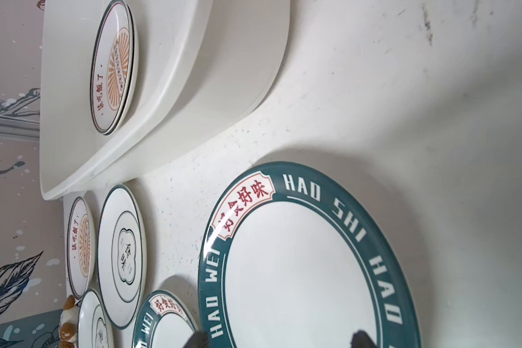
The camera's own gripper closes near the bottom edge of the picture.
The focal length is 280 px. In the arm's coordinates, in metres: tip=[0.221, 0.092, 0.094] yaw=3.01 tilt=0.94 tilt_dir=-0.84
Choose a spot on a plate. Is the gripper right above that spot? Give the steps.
Plate: at (301, 279)
Spot straight below the gripper: (376, 297)
Error right in the picture ~ -0.056 m
Error up in the picture ~ -0.001 m
Picture right, in the arm's axes = (cos(yaw), sin(yaw)) = (cos(3.01), sin(3.01)) = (-0.991, 0.131)
Picture up, in the arm's axes = (-sin(yaw), cos(yaw)) = (-0.131, -0.991)
Move = error right * picture right + error up * picture up = -0.056 * (-0.991, 0.131) + (-0.001) * (-0.131, -0.991) = (0.056, -0.006) m
Target = tip + move = (0.221, 0.092) + (0.056, -0.006) = (0.277, 0.086) m
Length of the move = sqrt(0.056**2 + (-0.006)**2) = 0.056 m
Lined up (within 0.02 m)? 0.056 >= 0.02, so no
